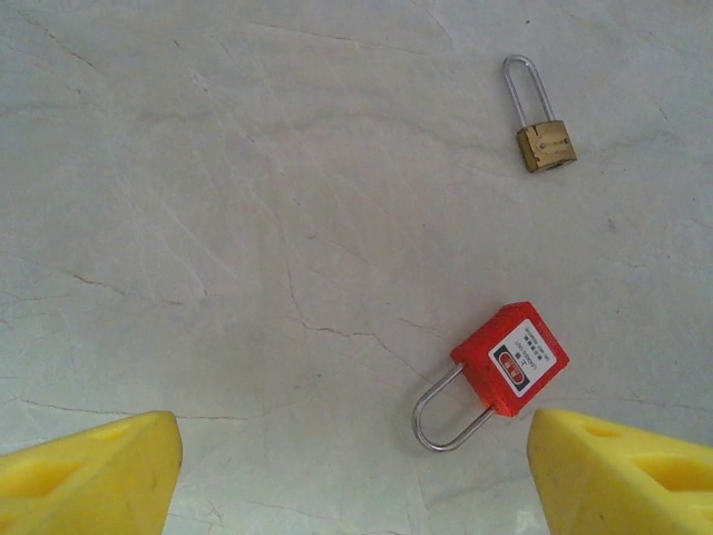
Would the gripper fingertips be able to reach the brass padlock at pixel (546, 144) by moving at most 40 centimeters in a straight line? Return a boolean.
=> True
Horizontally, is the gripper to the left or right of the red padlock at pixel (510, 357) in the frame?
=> Left
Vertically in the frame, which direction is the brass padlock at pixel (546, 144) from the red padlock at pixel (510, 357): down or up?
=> Up
